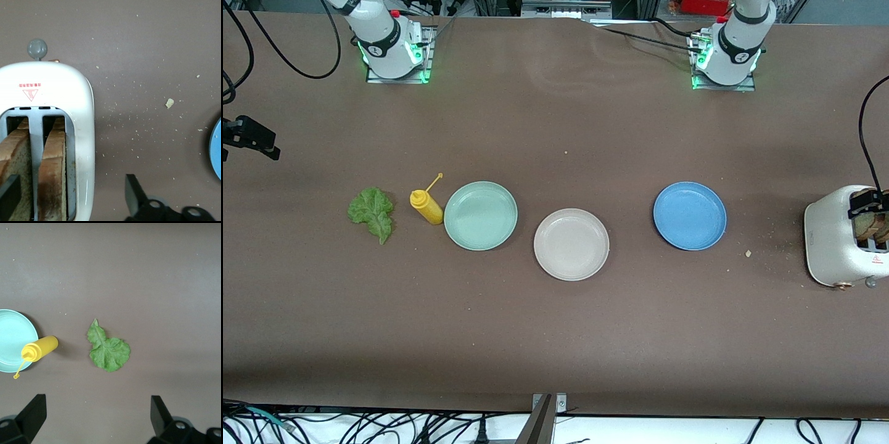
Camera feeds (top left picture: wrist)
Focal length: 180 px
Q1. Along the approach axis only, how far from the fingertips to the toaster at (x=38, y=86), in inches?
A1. Something like 1.7 in.

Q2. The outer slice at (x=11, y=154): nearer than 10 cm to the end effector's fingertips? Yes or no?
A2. Yes.

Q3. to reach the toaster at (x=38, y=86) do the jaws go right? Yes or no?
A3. No.

